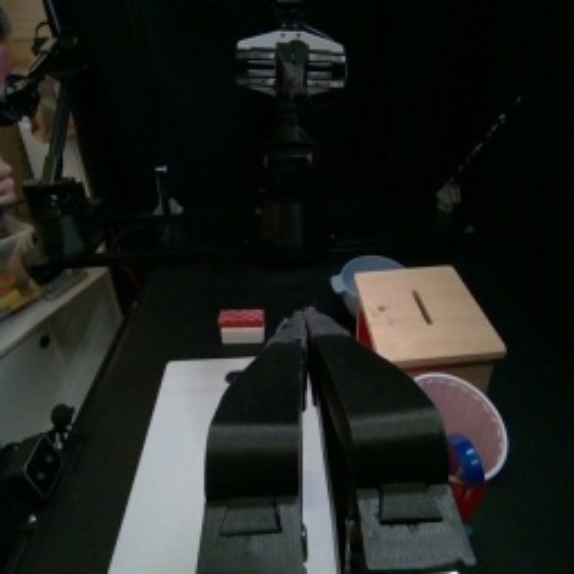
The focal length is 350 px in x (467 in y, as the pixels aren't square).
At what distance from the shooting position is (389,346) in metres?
0.41
